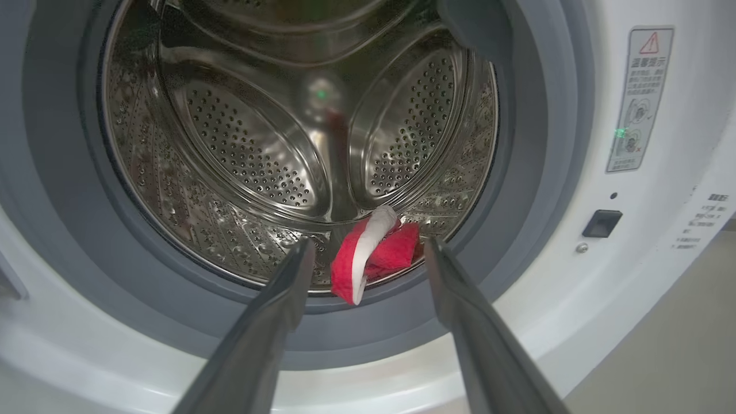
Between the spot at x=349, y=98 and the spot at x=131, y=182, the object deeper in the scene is the spot at x=349, y=98.
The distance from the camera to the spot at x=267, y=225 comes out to 548 millimeters.
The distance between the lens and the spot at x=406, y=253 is 288 millimeters.
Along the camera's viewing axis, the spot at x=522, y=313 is 246 millimeters out.
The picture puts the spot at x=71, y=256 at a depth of 162 millimeters.
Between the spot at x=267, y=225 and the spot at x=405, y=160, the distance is 293 millimeters.
